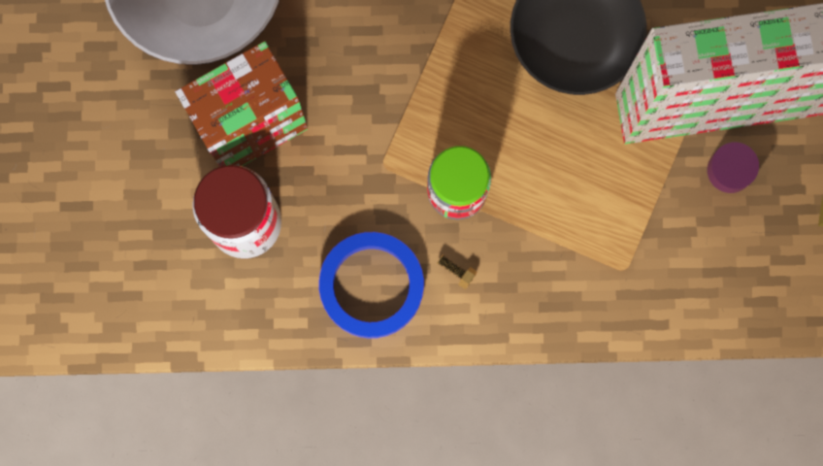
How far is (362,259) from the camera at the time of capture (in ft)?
5.69

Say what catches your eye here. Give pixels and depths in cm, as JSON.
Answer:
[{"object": "bowl", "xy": [577, 42], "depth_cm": 175.5}, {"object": "jar", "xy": [458, 183], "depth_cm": 164.3}]

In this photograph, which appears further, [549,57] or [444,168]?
[549,57]

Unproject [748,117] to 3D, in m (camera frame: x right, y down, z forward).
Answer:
(0.332, -0.113, 1.699)

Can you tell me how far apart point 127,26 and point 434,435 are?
37.47 inches

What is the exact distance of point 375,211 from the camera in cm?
174.0

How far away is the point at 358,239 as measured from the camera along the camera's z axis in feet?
5.62

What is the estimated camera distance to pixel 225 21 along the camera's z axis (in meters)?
1.76

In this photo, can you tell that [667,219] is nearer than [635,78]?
No

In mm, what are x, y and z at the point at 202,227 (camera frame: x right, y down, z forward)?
(-195, -5, 1607)

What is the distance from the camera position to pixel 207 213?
159.0cm

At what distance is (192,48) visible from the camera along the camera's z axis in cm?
174.3

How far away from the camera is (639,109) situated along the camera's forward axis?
1617 millimetres

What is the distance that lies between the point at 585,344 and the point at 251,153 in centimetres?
38.3

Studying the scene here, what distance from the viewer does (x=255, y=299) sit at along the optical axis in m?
1.73

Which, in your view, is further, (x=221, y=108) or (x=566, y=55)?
(x=566, y=55)

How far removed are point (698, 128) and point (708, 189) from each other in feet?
0.22

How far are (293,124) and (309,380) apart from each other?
0.84 meters
